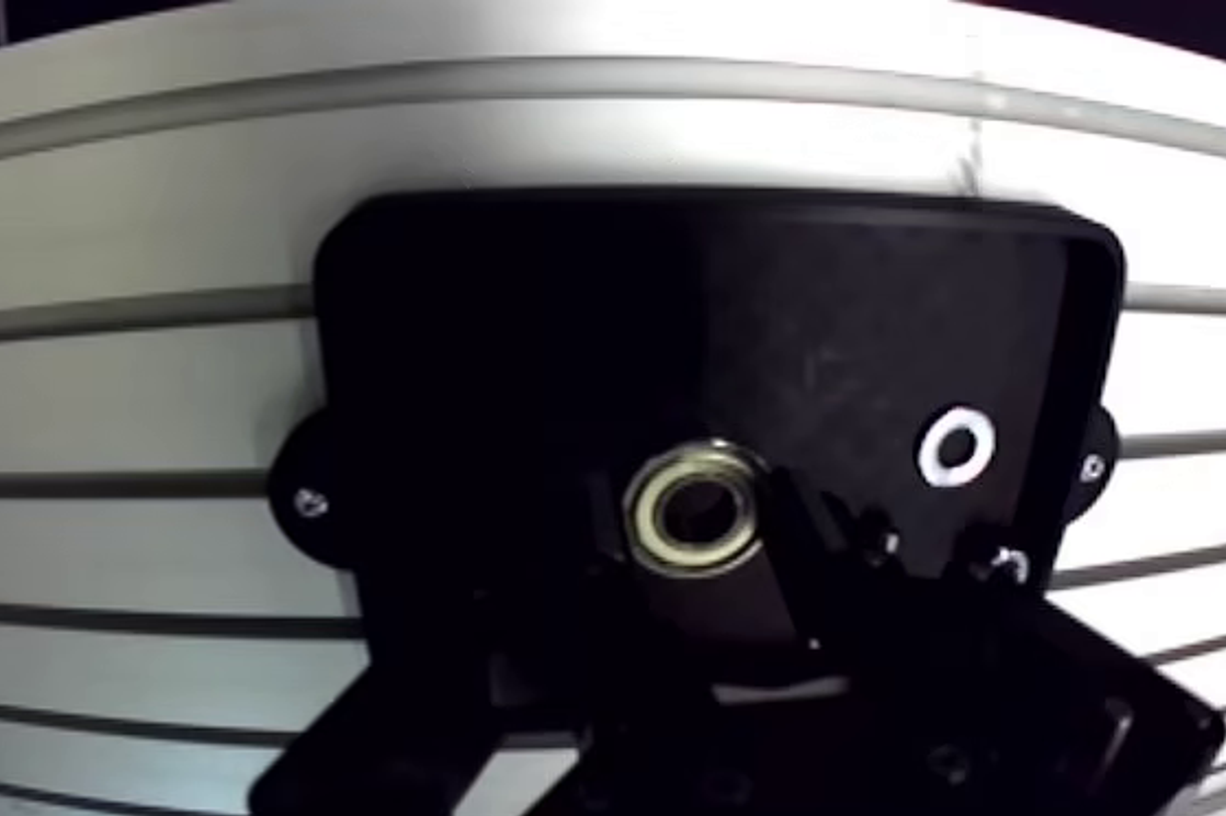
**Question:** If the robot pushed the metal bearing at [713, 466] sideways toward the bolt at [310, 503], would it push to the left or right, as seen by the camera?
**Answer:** left

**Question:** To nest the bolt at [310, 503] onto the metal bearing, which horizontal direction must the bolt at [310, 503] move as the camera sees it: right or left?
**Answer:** right

